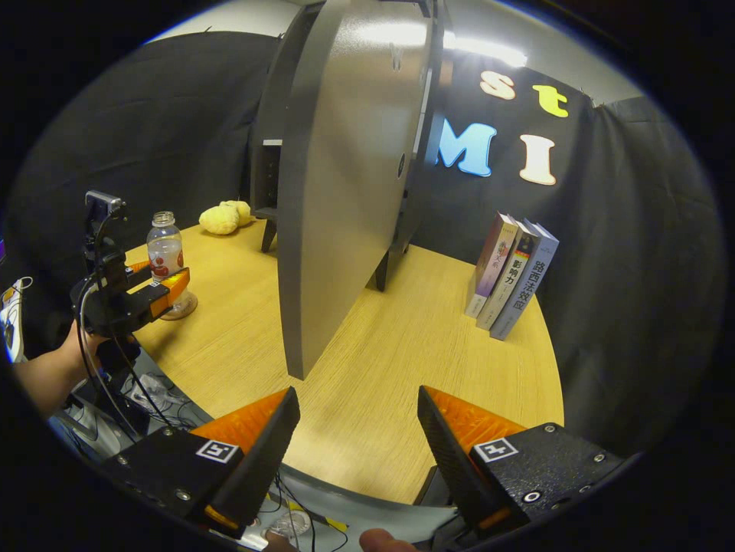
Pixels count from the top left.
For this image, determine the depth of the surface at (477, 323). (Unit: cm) Around 43.5 centimetres.
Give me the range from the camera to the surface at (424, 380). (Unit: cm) Around 30.6 centimetres.
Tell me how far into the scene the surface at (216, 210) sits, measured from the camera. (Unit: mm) Around 570 millimetres.
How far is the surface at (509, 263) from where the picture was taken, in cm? Around 36.3 centimetres.
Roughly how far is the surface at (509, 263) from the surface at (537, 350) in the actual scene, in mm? Around 218 millimetres.
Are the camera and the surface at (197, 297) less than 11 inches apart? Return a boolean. False
